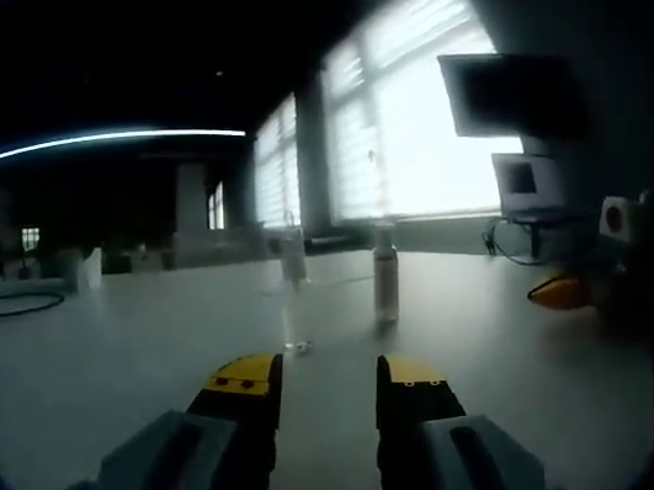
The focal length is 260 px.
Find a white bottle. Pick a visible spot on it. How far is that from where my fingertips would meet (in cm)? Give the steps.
Where the fingertips would meet: at (313, 350), depth ~ 12.4 cm
White bottle: at (386, 255), depth ~ 30.0 cm
Forward = object depth - fingertip depth = 30.0 - 12.4 = 17.6 cm
Right of the fingertips ~ 8.2 cm
Down from the fingertips ~ -4.3 cm
Total distance = sqrt(forward**2 + right**2 + down**2) = sqrt(17.6**2 + 8.2**2 + (-4.3)**2) = 19.9 cm
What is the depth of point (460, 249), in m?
1.388
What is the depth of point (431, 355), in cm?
22.0
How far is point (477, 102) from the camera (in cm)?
75.0
